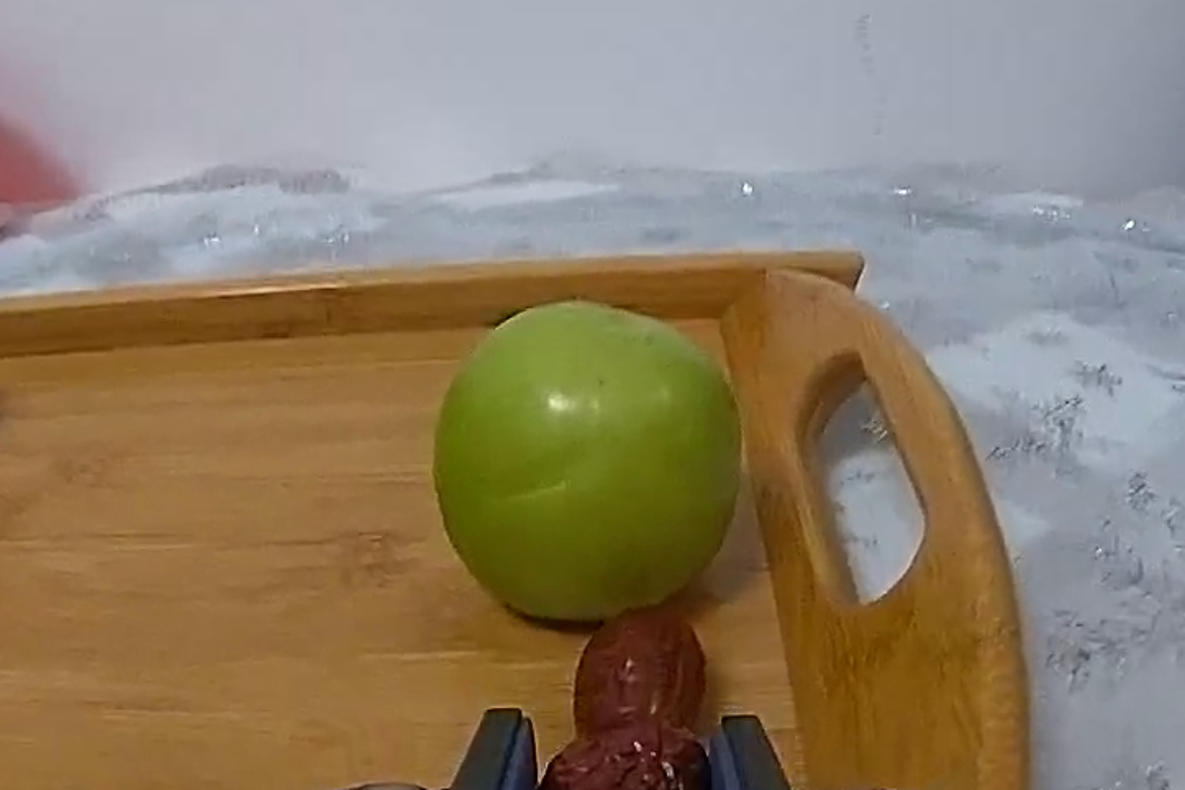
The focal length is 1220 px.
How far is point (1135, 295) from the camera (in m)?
0.415
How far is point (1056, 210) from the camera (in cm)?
51.3
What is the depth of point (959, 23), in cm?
64.2
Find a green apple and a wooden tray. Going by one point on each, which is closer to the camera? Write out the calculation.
Green apple: at (587, 430), depth ≈ 21.0 cm
Wooden tray: at (167, 577), depth ≈ 25.2 cm
Comparison: 21.0 < 25.2
Closer: green apple
